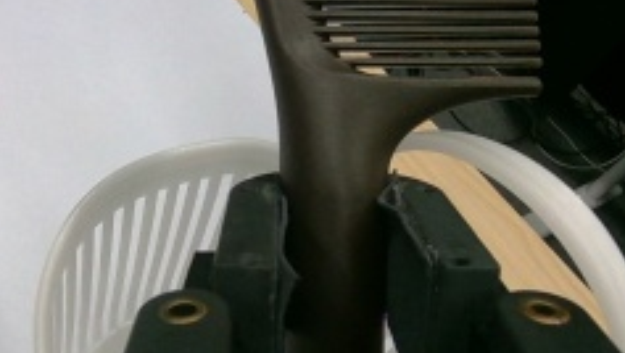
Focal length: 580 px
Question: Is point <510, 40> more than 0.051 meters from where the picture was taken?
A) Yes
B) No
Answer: A)

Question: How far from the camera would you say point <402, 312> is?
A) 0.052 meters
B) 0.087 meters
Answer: B)

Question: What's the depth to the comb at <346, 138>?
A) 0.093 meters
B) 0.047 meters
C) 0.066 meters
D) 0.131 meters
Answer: A)

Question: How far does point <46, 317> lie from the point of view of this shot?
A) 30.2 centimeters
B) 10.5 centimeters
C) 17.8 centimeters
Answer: B)

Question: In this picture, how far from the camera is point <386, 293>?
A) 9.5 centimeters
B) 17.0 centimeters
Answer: A)

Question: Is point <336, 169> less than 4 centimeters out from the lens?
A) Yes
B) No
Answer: B)

